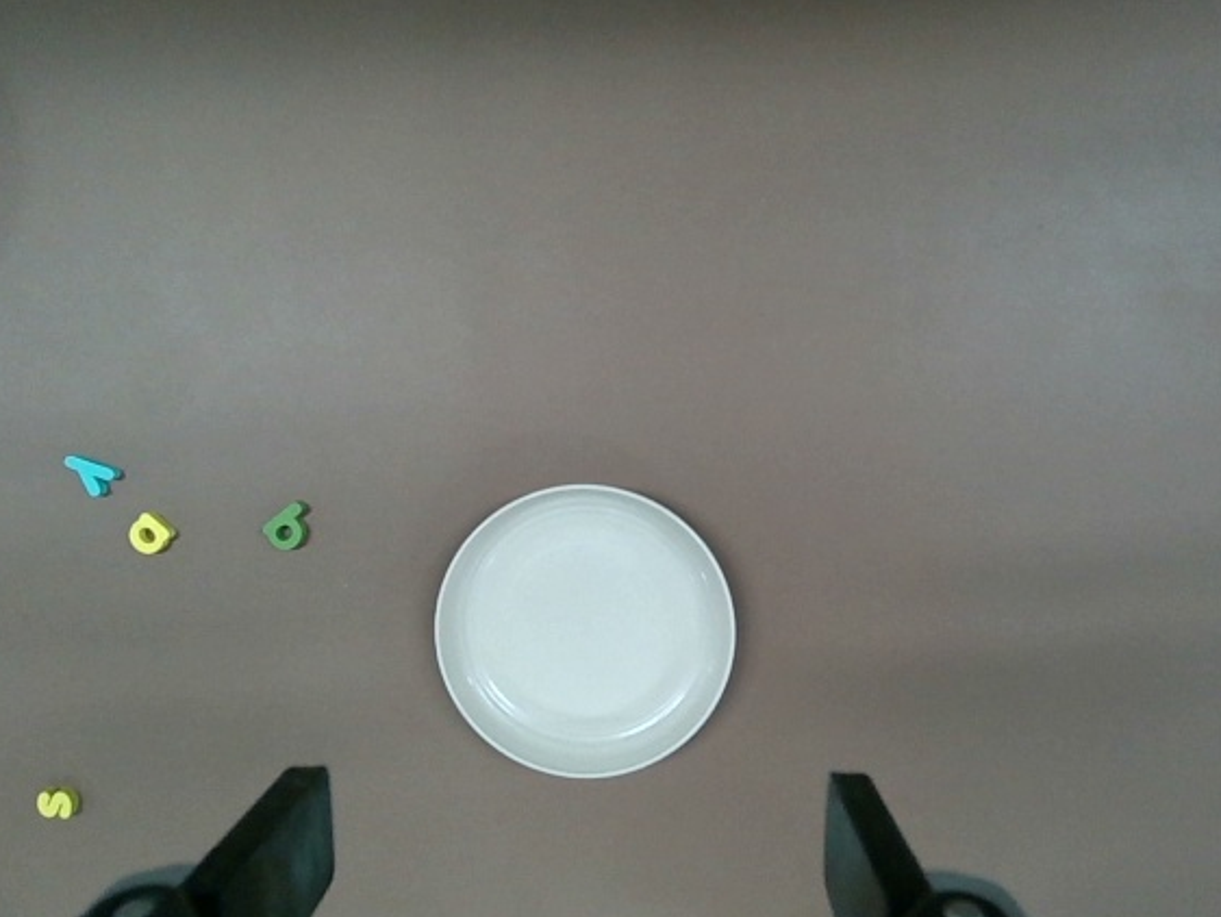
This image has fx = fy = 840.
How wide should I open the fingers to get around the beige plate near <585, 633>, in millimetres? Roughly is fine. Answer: Approx. 198 mm
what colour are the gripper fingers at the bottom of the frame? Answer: The gripper fingers are black.
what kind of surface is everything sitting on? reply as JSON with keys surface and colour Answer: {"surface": "plain flat surface", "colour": "greyish brown"}
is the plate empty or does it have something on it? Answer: The plate is empty.
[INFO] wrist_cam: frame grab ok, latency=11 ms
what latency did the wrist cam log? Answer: The logged latency was 11 ms.
